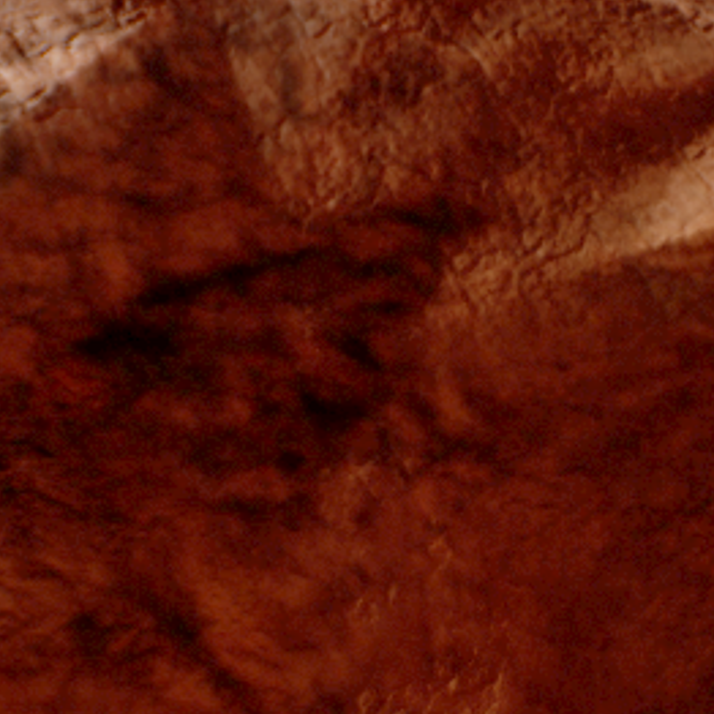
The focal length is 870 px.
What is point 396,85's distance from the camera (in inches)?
163

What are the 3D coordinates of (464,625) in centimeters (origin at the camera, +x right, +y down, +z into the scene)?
(41, 101, 317)

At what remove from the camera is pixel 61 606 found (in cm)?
315

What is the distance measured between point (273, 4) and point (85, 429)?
216 centimetres

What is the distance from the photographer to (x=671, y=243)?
368 cm

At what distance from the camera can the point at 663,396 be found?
3.44 metres

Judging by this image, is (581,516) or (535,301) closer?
(581,516)

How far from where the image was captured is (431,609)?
320 cm

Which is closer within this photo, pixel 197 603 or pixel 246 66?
pixel 197 603

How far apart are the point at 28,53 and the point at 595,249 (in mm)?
2500

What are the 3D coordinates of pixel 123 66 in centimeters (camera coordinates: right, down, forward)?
(-91, -118, 416)

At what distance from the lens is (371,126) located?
4.07 m

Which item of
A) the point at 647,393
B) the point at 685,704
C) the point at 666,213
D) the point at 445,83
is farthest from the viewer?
the point at 445,83

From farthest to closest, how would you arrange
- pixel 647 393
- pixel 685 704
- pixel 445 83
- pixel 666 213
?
pixel 445 83 > pixel 666 213 > pixel 647 393 > pixel 685 704

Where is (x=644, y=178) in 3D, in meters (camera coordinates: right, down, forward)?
(1.30, -0.80, 3.86)

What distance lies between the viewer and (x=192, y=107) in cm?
413

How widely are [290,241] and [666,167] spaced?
1.70 metres

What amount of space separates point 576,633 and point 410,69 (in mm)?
2607

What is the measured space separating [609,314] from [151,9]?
241cm

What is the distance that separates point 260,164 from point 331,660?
2.12 meters

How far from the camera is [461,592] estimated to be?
323cm

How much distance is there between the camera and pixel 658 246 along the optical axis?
12.1 ft
